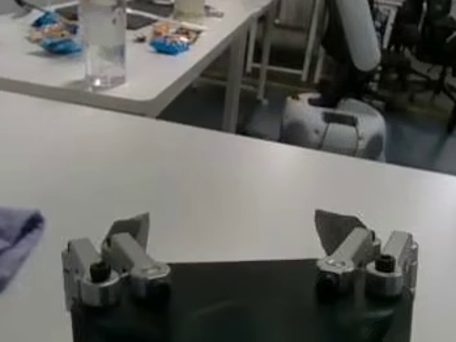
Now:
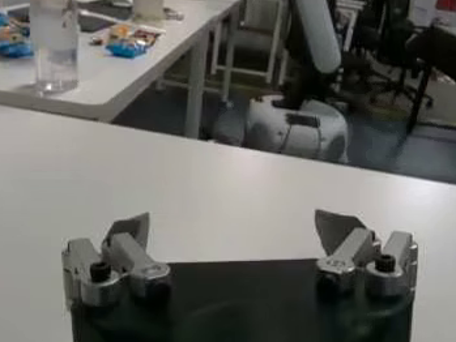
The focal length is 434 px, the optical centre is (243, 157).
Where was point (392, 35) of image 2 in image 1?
[433, 33]
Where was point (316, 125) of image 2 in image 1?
[354, 124]
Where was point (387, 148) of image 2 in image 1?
[427, 148]
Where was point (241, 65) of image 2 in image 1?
[276, 63]
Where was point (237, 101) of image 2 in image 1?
[272, 99]
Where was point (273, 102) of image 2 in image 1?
[310, 100]
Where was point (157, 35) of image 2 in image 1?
[199, 32]
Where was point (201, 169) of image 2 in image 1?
[250, 165]
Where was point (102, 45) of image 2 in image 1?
[146, 41]
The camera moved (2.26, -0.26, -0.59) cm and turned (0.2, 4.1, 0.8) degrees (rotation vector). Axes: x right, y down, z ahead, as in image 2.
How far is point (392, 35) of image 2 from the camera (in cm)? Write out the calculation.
In image 1: (433, 33)
Lens distortion: small
With the camera's turn undone = (433, 33) rotated by (-0.2, -4.1, -0.8) degrees = (395, 36)
Parallax in x = 395 - 392 = 3 px, too small to triangulate
Estimated depth: about 345.9 cm
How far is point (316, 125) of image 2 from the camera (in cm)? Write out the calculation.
In image 1: (354, 124)
Lens distortion: small
With the camera's turn undone = (354, 124) rotated by (-0.2, -4.1, -0.8) degrees = (321, 125)
Parallax in x = 321 - 316 = 5 px, too small to triangulate
Estimated depth: about 226.2 cm
